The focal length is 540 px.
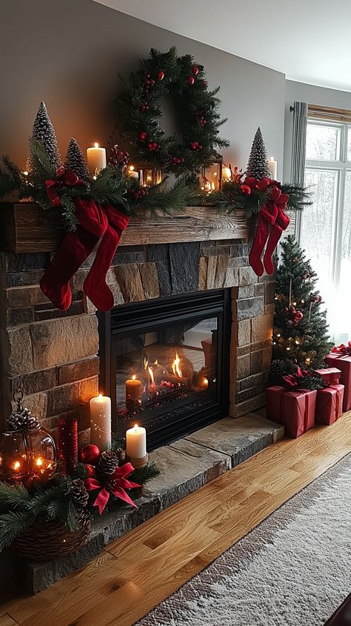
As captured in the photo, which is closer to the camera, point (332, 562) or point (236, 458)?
point (332, 562)

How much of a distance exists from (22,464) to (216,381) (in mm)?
1590

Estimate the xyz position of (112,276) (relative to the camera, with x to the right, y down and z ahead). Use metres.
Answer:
(-0.30, -0.17, 2.61)

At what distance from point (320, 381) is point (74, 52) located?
245 cm

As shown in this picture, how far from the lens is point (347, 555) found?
2.28 metres

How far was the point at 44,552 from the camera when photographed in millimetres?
2031

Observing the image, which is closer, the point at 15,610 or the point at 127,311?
the point at 15,610

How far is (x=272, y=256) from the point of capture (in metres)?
3.74

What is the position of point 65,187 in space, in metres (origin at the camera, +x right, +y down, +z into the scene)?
(-0.43, -0.49, 2.10)

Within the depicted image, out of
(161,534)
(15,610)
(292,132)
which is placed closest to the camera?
(15,610)

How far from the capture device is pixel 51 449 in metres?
2.23

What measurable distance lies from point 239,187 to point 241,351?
1064mm

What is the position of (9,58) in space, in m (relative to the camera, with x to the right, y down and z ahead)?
(-0.69, -1.05, 2.24)

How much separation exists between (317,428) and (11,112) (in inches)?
105

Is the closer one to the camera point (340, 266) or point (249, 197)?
point (249, 197)

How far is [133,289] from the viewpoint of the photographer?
270 centimetres

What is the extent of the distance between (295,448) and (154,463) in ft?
3.50

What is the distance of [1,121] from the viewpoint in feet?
7.38

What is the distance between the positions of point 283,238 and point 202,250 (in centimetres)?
117

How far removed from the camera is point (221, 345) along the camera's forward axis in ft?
11.4

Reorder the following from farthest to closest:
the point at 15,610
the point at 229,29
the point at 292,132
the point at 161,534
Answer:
the point at 292,132, the point at 229,29, the point at 161,534, the point at 15,610

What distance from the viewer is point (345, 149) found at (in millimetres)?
4598

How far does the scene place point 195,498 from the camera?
271cm
